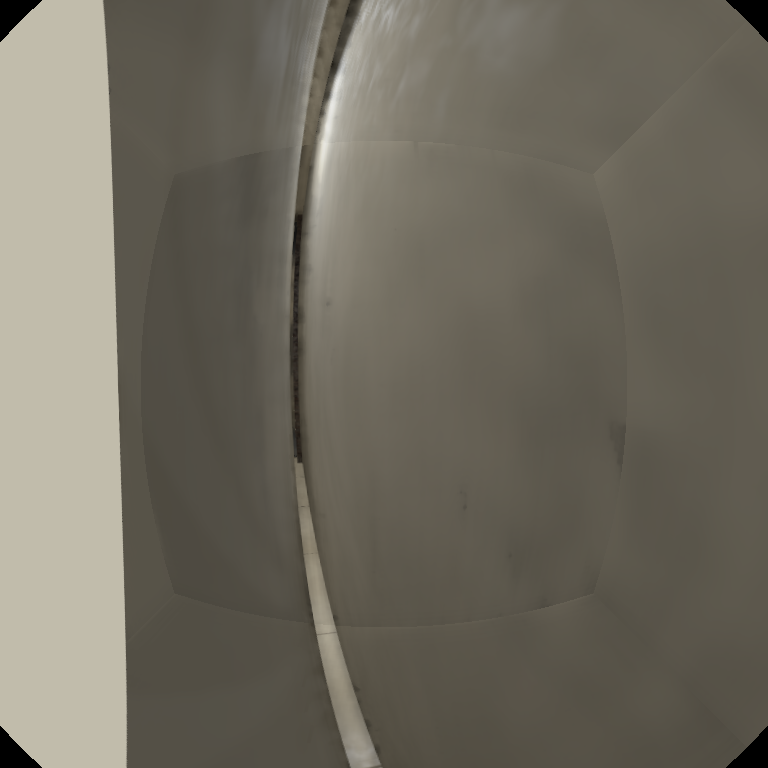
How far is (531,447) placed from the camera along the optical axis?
88 mm

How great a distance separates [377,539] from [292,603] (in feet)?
0.515

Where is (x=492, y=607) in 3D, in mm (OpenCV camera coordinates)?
(45, 92, 99)

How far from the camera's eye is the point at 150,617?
0.011 metres

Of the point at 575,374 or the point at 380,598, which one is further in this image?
the point at 380,598

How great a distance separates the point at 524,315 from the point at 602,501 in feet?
0.196

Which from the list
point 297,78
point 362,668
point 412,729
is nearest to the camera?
point 297,78

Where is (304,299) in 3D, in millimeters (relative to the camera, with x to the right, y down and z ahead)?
(-420, -446, 1558)

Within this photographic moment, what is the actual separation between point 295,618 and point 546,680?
0.391ft

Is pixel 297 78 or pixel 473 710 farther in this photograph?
pixel 297 78

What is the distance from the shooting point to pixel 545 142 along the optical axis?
6.6 centimetres

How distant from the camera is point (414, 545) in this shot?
18.2cm

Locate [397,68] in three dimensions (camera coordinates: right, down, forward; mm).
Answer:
(12, -278, 171)

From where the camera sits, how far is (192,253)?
0.025 metres

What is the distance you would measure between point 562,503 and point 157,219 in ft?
0.328

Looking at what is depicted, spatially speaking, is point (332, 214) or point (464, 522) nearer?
point (464, 522)

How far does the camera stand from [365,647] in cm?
37.5

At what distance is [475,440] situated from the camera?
0.119m

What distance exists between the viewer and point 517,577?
3.47 inches

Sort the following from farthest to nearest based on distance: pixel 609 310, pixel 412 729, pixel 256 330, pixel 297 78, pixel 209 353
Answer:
pixel 412 729 → pixel 297 78 → pixel 256 330 → pixel 609 310 → pixel 209 353

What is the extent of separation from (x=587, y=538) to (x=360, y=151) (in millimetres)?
411

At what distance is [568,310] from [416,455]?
12.7 centimetres

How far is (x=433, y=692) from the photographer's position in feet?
0.465
